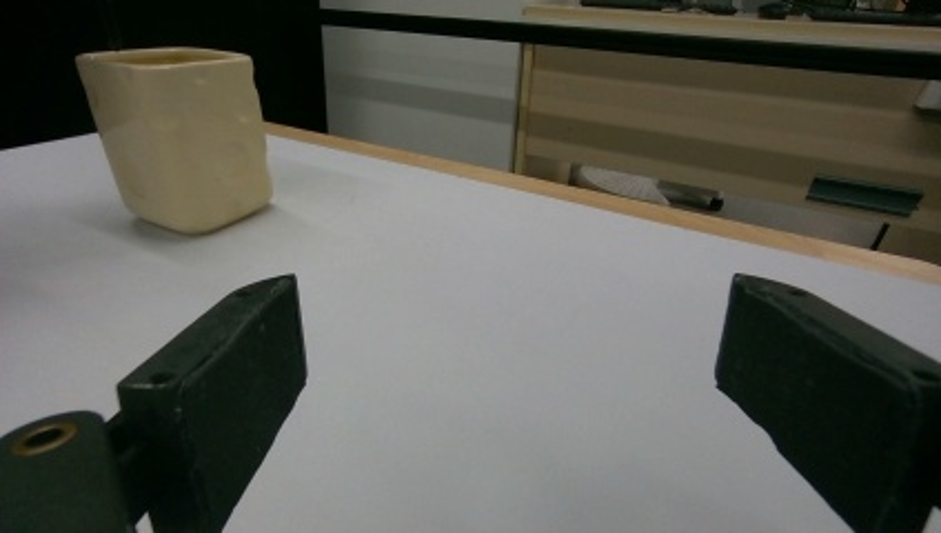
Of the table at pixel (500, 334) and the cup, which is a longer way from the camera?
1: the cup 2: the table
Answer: 1
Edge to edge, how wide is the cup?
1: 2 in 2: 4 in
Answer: 2
